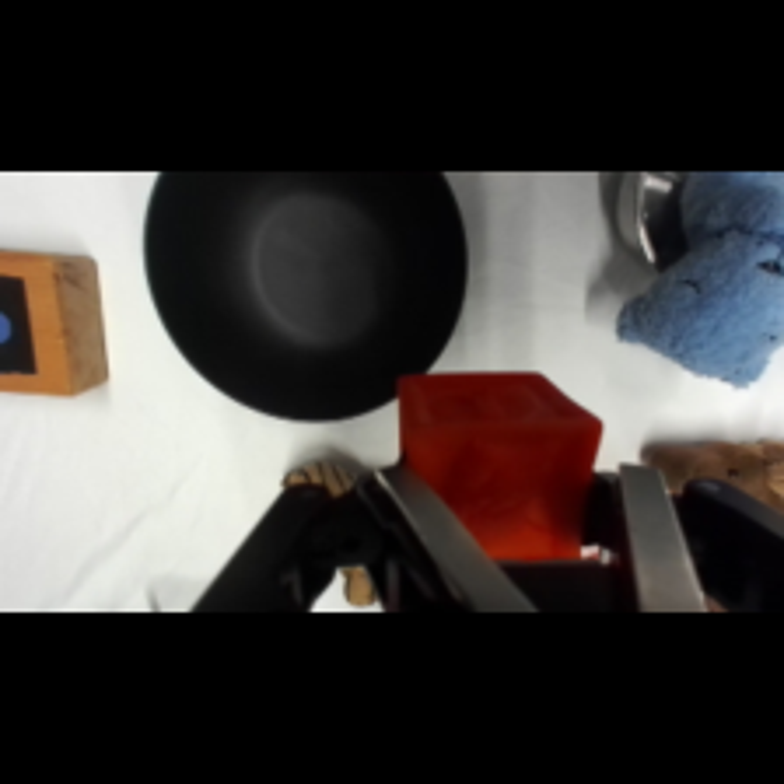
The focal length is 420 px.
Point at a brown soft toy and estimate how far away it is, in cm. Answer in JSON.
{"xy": [754, 470], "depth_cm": 29.7}
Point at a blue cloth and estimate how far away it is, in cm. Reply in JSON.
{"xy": [719, 313], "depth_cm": 21.5}
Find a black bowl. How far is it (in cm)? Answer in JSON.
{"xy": [299, 295], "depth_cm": 29.5}
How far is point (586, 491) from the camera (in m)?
0.123
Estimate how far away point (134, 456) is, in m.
0.331
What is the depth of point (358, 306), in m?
0.298
